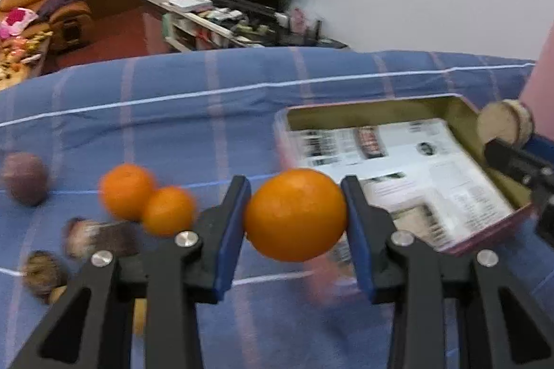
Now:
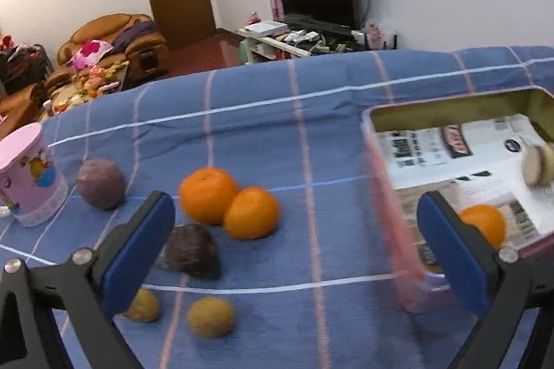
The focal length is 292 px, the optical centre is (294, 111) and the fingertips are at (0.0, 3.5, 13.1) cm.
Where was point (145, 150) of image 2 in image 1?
[66, 140]
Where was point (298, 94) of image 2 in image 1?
[216, 88]
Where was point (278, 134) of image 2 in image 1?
[195, 129]
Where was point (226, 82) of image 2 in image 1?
[147, 71]
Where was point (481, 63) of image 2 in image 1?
[402, 67]
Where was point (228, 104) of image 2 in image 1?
[148, 95]
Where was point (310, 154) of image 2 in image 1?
[226, 150]
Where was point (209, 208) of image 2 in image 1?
[129, 206]
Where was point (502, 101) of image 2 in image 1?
[420, 105]
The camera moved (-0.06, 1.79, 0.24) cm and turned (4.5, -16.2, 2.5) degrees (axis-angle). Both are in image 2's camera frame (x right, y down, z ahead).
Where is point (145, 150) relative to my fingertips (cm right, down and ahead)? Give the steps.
Same point in image 1: (66, 140)
Lens distortion: too large to triangulate
Estimated depth ≈ 28.6 cm
Right of the camera ≈ -16.3 cm
Down from the camera ≈ 4.2 cm
Offset = (right, down, depth) − fingertips = (-16.3, 4.2, 28.6) − (0.0, 3.5, 13.1) = (-16.3, 0.7, 15.5) cm
If I closed now, would that point be between the fingertips? no
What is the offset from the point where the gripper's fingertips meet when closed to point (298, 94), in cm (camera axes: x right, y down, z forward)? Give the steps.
Same point in image 1: (216, 88)
Lens distortion: small
Without the rotation = (216, 88) rotated by (-4.5, 16.2, -2.5) degrees = (300, 113)
Parallax in y = 113 − 94 = 19 px
Pixels from centre = 113 − 111 = 2 px
Depth = (focal length × move down − pixels from centre × move ahead) / parallax = (292 × 1.79 − 2 × 0.24) / 19 = (522.68 − 0.48) / 19 = 522.2 / 19 = 27.5 cm
Right of the camera = (x − centre x) × depth / focal length = (298 − 294) × 27.5 / 292 = 0.4 cm
Down from the camera = (y − centre y) × depth / focal length = (94 − 111) × 27.5 / 292 = -1.6 cm
Offset = (right, down, depth) − fingertips = (0.4, -1.6, 27.5) − (0.0, 3.5, 13.1) = (0.4, -5.1, 14.4) cm
If I closed now, would that point be between the fingertips? no
